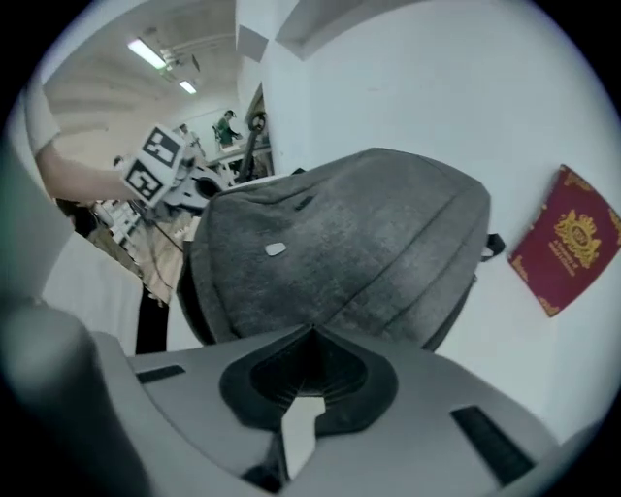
how far is it the point at <332, 347> to the point at <352, 258>
I need it in centimeters.
Roughly 9.1 cm.

how far is it the point at <293, 335> to the point at <346, 343>
I need it in centimeters.
Roughly 3.6 cm.

how far is it the point at <360, 242> to the point at <322, 144>
I need it in centimeters.
Roughly 79.6 cm.

What's the camera depth reading for the point at <346, 343>? I need it in centimeters.
7.6 cm from the camera.

What's the distance to the point at <293, 335> from the camera position? I need it in centimeters.
Around 9.0 cm.

Which one is more distant from the lens: the point at <332, 347> or the point at <323, 249>?
That would be the point at <323, 249>.

